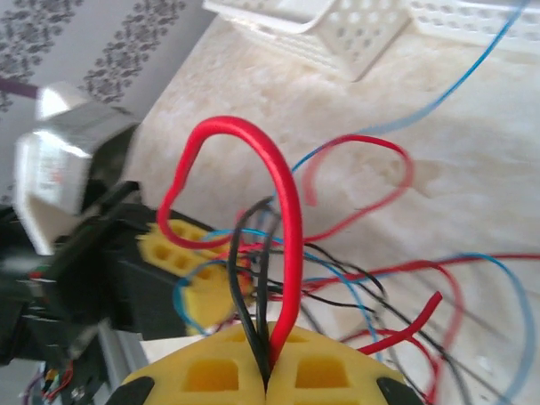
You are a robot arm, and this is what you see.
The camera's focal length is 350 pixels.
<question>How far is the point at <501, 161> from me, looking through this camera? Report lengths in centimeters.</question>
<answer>Approximately 22.3 centimeters.</answer>
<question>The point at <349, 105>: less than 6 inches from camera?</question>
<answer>No.</answer>
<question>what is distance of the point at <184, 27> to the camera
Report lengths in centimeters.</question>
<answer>Approximately 67.4 centimeters.</answer>
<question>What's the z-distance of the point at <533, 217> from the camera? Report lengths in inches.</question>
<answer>I'd say 7.9 inches.</answer>
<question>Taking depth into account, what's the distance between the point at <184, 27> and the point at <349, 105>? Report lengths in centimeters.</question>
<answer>Estimated: 48.8 centimeters.</answer>
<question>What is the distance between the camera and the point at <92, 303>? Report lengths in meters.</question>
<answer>About 0.176 meters from the camera.</answer>
